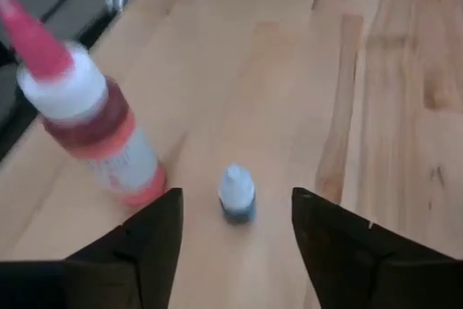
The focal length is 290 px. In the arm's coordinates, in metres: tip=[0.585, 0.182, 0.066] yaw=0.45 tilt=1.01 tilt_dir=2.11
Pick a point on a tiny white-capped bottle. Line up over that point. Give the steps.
Tiny white-capped bottle: at (236, 195)
Spot straight below the gripper: (248, 247)
Gap right in the picture ≈ -0.003 m
Gap up in the picture ≈ 0.012 m
Picture right, in the arm's axes = (cos(yaw), sin(yaw)) = (cos(0.45), sin(0.45)) = (0.900, 0.435)
Picture up, in the arm's axes = (-sin(yaw), cos(yaw)) = (-0.435, 0.900)
Move = gap right × picture right + gap up × picture up = -0.003 × (0.900, 0.435) + 0.012 × (-0.435, 0.900) = (-0.008, 0.009) m
Goal = tip + move = (0.585, 0.182) + (-0.008, 0.009) = (0.577, 0.191) m
Distance to move = √((-0.008)² + 0.009²) = 0.012 m
Lined up before moving (within 0.02 m)? 0.012 < 0.02, so yes
